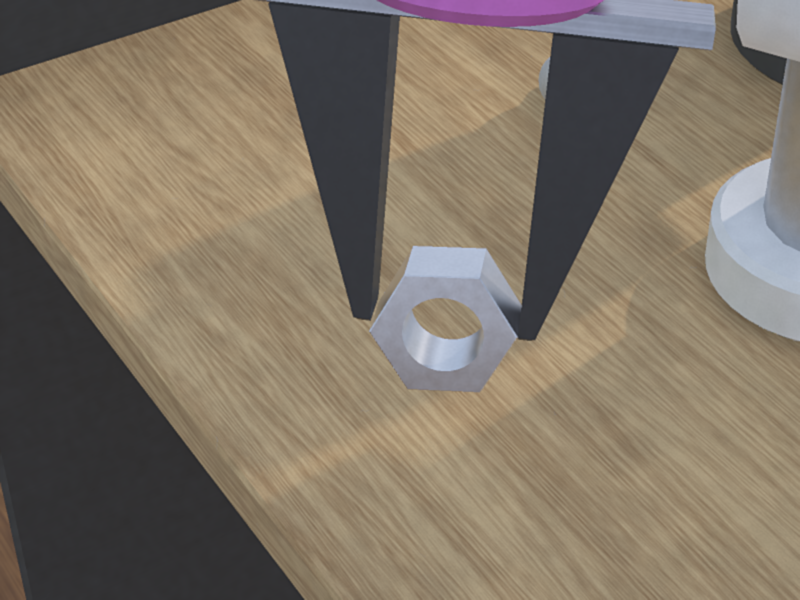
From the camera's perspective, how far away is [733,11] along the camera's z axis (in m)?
1.022

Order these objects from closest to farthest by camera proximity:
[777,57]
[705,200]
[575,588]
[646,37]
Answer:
1. [646,37]
2. [575,588]
3. [705,200]
4. [777,57]

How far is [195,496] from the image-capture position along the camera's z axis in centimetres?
130.4

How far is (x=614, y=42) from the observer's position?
1.274 ft

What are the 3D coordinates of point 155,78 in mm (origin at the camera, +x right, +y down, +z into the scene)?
(-142, -128, 1005)

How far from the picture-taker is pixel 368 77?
400 millimetres

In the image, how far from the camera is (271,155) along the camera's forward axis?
37.20 inches

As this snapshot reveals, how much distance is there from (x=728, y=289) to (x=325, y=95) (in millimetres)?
468

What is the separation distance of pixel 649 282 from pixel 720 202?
2.06 inches

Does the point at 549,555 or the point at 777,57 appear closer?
the point at 549,555

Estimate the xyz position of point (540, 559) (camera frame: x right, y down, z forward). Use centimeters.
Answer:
(5.8, 10.8, 72.1)

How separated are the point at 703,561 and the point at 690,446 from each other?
68mm

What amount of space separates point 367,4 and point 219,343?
1.472 feet

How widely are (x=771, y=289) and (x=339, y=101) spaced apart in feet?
1.473

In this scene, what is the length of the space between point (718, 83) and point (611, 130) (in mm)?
620

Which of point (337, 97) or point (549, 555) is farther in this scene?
point (549, 555)

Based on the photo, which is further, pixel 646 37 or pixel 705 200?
pixel 705 200

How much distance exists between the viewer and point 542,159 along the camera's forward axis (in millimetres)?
404

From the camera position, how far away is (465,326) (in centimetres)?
83.5

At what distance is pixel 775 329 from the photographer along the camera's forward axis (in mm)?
822

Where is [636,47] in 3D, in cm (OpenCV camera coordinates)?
(5.3, -5.7, 38.8)

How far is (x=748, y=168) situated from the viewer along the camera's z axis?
87.3 centimetres

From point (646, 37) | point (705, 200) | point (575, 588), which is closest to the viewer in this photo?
point (646, 37)
